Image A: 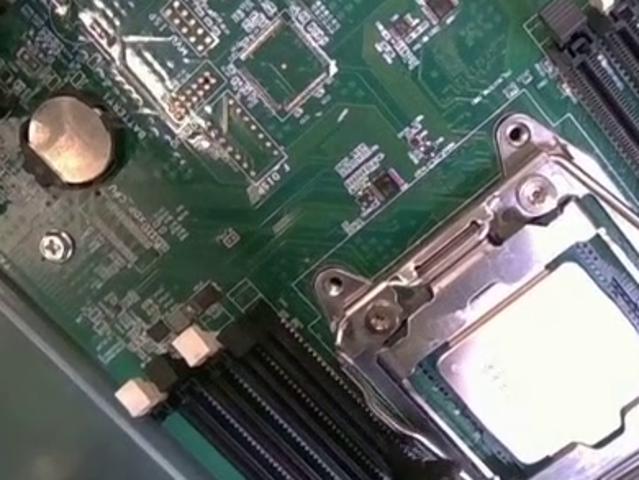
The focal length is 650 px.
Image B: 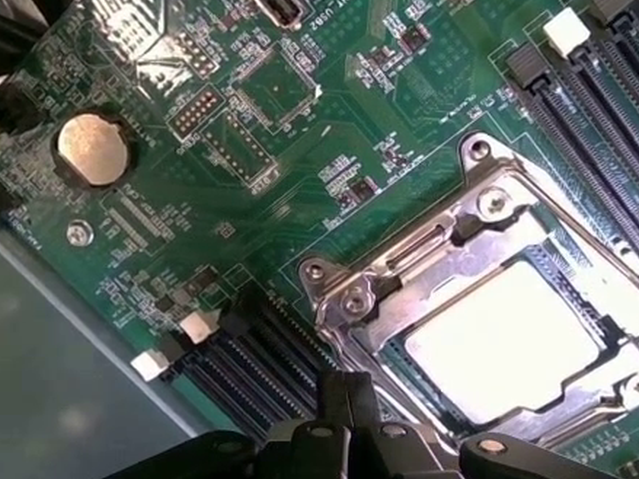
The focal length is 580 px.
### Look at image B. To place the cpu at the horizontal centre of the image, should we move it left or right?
Left.

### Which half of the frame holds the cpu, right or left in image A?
Right.

